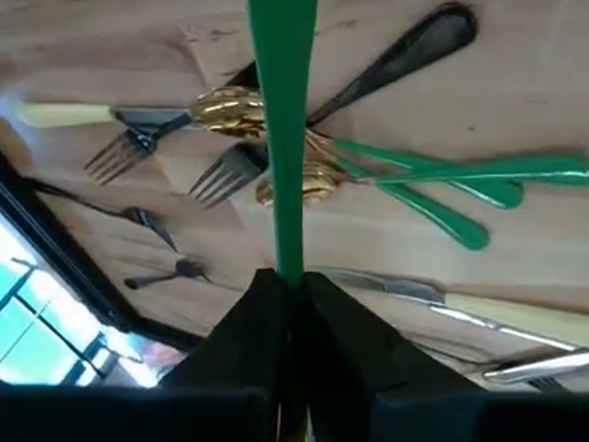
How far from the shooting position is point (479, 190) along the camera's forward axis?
0.254 metres

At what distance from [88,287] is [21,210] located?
0.155 metres

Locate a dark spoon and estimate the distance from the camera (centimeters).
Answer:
(406, 52), 21.3 centimeters

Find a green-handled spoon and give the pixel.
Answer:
(279, 104)

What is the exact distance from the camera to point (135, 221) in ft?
1.478

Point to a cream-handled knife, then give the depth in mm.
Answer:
(91, 118), 344 mm

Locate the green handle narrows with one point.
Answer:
(282, 269)

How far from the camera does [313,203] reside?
322mm

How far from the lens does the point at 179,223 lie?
420 mm

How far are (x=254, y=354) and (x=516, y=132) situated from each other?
19.8cm

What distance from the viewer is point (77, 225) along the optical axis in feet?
1.728

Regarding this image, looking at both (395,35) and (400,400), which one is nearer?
(400,400)

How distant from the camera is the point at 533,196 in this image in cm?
24.6

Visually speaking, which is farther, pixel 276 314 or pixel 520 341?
pixel 520 341

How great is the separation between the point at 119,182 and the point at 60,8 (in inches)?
6.57

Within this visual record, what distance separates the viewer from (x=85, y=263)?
0.592 m

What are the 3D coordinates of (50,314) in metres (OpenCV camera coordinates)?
(-1.844, 0.713, 3.436)

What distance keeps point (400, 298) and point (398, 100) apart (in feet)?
0.579

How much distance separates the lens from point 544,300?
0.980 ft

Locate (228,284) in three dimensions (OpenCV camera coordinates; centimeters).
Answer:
(-6.7, 6.3, 47.2)

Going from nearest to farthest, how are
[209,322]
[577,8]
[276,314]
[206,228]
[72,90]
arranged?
[276,314]
[577,8]
[72,90]
[206,228]
[209,322]
